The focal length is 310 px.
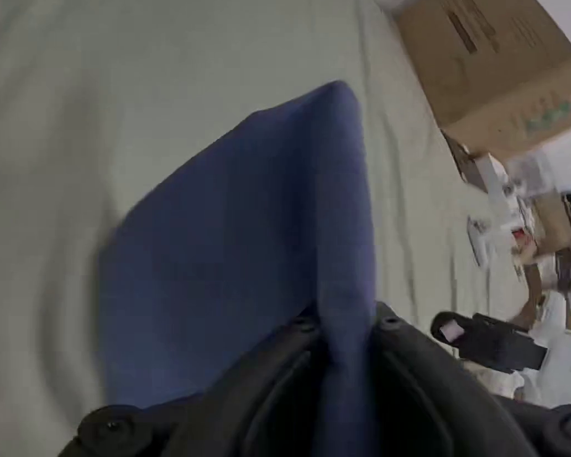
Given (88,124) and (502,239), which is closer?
(88,124)

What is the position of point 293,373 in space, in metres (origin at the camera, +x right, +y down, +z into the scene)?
(0.001, 0.038, 0.078)

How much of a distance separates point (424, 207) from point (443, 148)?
0.31 metres

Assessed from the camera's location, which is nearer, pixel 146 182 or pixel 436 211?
pixel 146 182

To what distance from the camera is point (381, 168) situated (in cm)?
51.0

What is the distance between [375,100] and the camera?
1.924 feet

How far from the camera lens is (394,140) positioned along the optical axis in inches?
22.80

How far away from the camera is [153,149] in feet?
0.89

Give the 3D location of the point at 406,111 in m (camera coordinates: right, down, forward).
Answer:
(0.291, -0.282, 0.685)

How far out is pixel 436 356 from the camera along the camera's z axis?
0.07 m

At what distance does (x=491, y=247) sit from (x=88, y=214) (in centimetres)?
90.1

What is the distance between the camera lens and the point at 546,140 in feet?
2.97

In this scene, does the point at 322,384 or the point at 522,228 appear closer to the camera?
the point at 322,384

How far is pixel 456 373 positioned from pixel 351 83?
578mm

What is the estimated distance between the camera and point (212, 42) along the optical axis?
1.146ft

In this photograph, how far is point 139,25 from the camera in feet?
0.93

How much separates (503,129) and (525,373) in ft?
2.96

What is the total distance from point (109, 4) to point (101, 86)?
0.388ft

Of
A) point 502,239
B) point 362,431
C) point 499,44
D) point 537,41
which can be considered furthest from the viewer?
point 502,239

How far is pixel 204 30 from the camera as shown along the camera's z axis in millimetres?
344

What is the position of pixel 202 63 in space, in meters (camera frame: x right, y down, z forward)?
(-0.106, -0.187, 0.330)

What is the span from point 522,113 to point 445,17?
43.7 cm

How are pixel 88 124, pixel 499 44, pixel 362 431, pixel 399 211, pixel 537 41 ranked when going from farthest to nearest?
pixel 499 44 > pixel 537 41 > pixel 399 211 > pixel 88 124 > pixel 362 431
